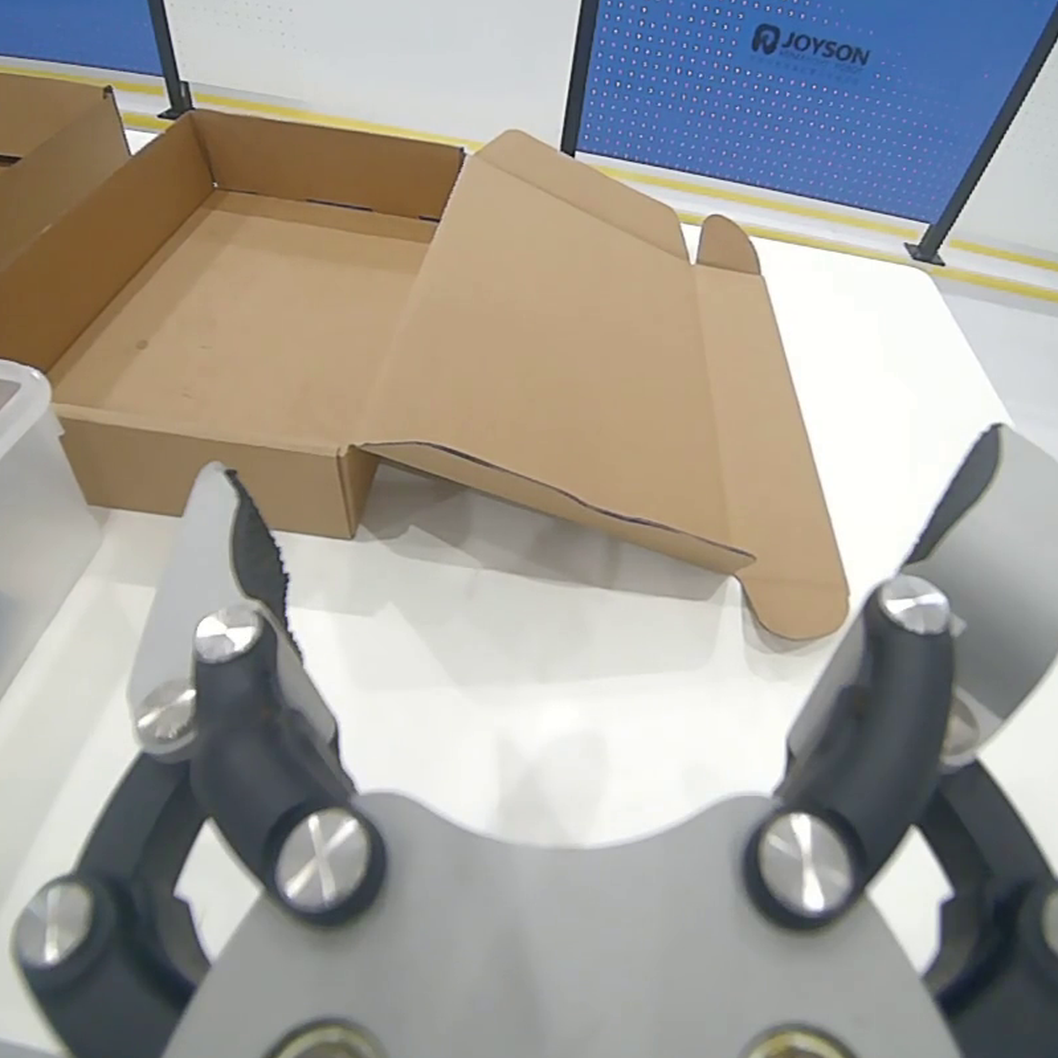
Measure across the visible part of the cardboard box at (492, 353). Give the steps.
Physical size: about 47.8 cm
Endpoints: (13, 261), (799, 413)
Size in pixels = sqrt((799 - 13)^2 + (413 - 261)^2) = 801 px
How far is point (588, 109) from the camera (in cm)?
224.7
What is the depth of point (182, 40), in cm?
219.1
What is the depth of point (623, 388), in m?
0.380
